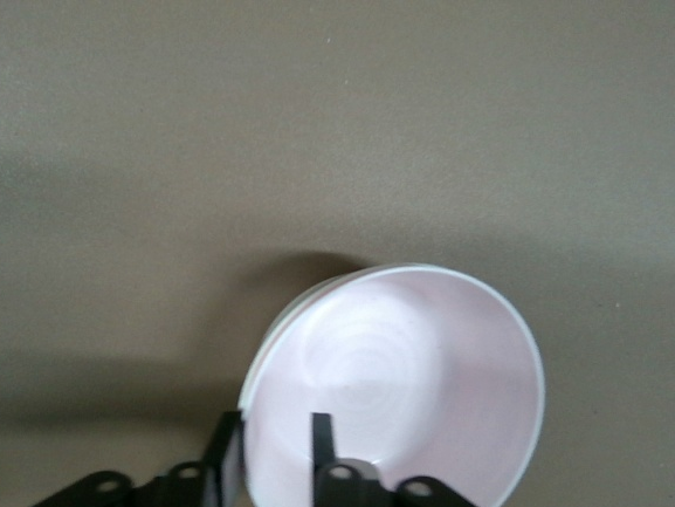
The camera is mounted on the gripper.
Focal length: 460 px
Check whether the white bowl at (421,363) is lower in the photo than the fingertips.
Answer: no
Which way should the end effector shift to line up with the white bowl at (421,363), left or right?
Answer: right
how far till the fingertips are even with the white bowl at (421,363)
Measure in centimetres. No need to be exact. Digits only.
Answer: 4
